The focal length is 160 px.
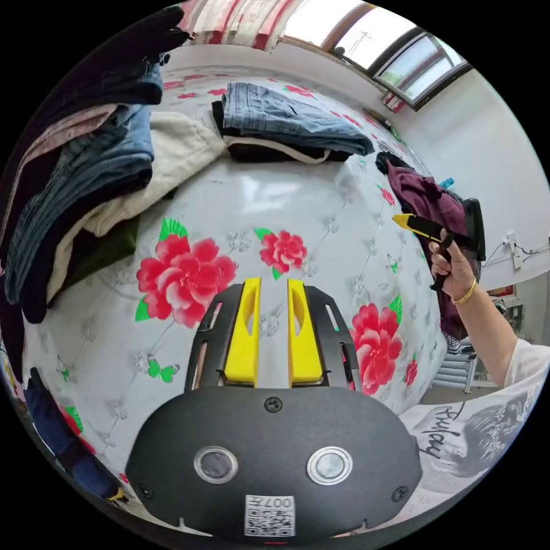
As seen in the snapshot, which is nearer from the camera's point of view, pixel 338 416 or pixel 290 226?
pixel 338 416

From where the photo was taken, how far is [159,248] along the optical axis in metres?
0.196

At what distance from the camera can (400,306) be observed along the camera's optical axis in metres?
0.313

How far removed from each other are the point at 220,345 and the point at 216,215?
8.74 inches

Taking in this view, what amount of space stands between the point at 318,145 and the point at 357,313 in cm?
36.9

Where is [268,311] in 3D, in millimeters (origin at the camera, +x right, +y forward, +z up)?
(-11, 222, -44)

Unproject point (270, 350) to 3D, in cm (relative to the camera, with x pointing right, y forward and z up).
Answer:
(-0.9, 20.9, -9.7)

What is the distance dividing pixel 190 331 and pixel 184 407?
166mm

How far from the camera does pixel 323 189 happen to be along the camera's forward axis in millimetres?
324

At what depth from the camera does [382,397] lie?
0.250 m

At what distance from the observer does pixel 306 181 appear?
31.4 cm

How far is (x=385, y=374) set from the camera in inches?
10.32

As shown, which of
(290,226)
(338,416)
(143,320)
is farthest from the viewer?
(290,226)

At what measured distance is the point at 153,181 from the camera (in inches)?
6.61

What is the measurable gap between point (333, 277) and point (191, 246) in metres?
0.232

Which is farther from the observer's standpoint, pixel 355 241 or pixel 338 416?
pixel 355 241

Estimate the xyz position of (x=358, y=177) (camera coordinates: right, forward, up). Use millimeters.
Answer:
(246, 394, 310)

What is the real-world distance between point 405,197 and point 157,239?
0.760 metres

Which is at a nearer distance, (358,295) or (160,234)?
(160,234)

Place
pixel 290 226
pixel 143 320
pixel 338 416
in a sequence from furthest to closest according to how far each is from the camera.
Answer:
1. pixel 290 226
2. pixel 143 320
3. pixel 338 416

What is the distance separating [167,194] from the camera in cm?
21.5

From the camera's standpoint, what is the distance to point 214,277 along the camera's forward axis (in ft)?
0.696

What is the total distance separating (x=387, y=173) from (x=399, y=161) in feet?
0.594
